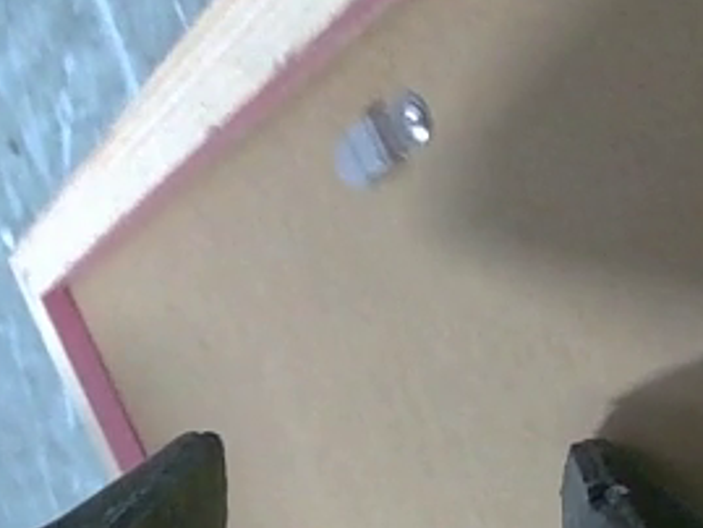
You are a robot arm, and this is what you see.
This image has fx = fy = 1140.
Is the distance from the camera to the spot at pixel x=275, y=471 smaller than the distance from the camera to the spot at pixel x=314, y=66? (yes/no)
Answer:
no
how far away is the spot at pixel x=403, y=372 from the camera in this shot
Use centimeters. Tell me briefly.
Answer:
19.3 centimeters from the camera.
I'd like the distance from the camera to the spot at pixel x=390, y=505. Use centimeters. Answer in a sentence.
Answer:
That's 21.4 centimeters.
